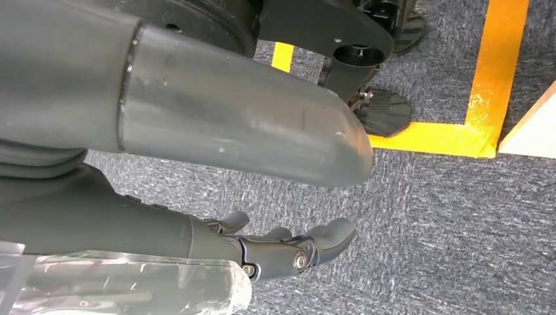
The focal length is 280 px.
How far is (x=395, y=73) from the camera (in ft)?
2.113

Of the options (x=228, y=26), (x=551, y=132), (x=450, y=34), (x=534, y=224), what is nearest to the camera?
(x=228, y=26)

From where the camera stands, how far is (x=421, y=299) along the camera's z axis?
0.562 metres

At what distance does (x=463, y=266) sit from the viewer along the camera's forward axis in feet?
1.758

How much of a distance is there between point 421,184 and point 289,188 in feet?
1.029

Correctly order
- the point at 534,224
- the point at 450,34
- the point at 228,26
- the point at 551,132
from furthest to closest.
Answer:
1. the point at 450,34
2. the point at 534,224
3. the point at 551,132
4. the point at 228,26

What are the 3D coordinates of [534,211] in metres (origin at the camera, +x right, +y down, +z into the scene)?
(0.458, 0.089, 0.497)

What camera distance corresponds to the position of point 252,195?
0.803 meters

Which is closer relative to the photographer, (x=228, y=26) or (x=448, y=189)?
(x=228, y=26)

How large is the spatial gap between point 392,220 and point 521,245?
8.58 inches

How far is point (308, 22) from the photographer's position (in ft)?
0.774

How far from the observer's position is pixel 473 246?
53.2 cm

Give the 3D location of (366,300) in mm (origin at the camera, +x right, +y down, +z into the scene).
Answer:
(195, 306, 614)

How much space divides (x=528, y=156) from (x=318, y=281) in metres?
0.495

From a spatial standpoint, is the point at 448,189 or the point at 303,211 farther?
the point at 303,211

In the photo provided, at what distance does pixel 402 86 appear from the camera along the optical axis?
2.076ft

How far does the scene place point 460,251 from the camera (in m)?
0.541

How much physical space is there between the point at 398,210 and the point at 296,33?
0.479 m

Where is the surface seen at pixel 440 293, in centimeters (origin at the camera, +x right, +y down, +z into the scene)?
(32.0, 26.0, 54.8)

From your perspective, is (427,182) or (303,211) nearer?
(427,182)

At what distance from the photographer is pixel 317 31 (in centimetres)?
24.8

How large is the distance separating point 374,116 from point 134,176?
0.909 m

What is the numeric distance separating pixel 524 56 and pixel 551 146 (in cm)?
20.8
